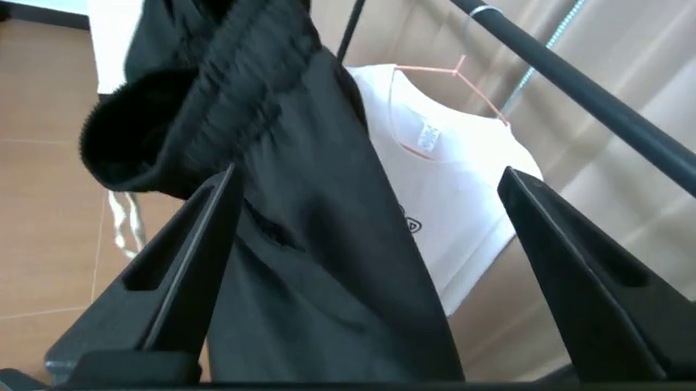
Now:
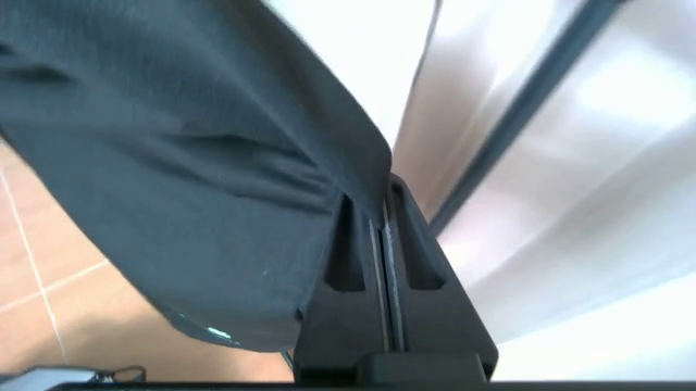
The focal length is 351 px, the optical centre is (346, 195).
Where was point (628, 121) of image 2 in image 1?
out of view
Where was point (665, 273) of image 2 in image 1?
out of view
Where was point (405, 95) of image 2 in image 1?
[488, 259]
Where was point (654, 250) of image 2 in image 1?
out of view
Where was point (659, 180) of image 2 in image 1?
out of view
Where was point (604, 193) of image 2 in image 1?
out of view
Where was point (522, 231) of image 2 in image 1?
out of view
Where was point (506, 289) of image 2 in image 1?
out of view
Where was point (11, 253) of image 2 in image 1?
[83, 261]
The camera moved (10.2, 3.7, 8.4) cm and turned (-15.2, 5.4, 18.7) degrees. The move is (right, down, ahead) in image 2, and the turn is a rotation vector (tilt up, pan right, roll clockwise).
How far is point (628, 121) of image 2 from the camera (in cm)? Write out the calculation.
Same point in image 1: out of view, so can't triangulate
Depth by eye ≈ 42.4 cm
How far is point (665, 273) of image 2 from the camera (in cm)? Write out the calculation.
Same point in image 1: out of view, so can't triangulate
Depth by eye ≈ 46.9 cm
